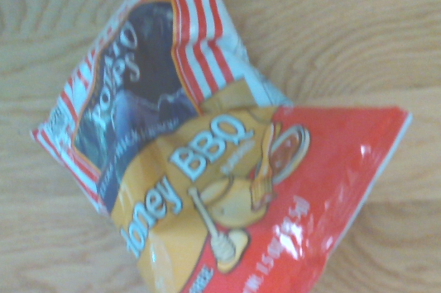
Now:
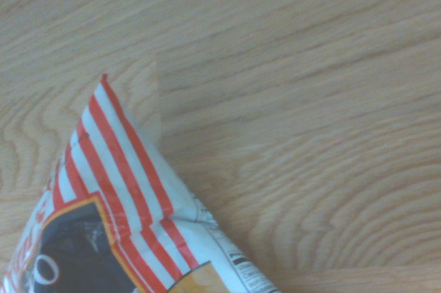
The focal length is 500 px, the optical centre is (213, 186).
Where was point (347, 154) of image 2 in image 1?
[331, 15]
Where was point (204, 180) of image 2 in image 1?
hidden
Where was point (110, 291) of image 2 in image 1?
[167, 76]
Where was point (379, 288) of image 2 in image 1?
hidden
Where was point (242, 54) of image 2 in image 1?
out of view
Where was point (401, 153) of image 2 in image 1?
[370, 16]
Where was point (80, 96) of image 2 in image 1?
out of view
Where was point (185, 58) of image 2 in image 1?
out of view
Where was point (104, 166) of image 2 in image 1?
out of view
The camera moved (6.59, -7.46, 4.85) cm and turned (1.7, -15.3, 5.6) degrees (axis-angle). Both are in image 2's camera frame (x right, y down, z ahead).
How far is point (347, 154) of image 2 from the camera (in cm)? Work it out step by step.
Match in image 1: (331, 15)
Lens distortion: small
Without the rotation = (331, 15) rotated by (-1.7, 15.3, -5.6) degrees = (464, -4)
Parallax in y = -4 - 154 = -158 px
Pixels from centre = -4 - 186 = -190 px
Depth = (focal length × move down - pixels from centre × move ahead) / parallax = (500 × (-7.46) - (-190) × 4.85) / (-158) = (-3730 - (-921.5)) / (-158) = -2808.5 / (-158) = 17.8 cm
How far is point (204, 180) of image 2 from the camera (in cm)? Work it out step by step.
Match in image 1: hidden, so can't triangulate
Estimated depth ≈ 20.9 cm
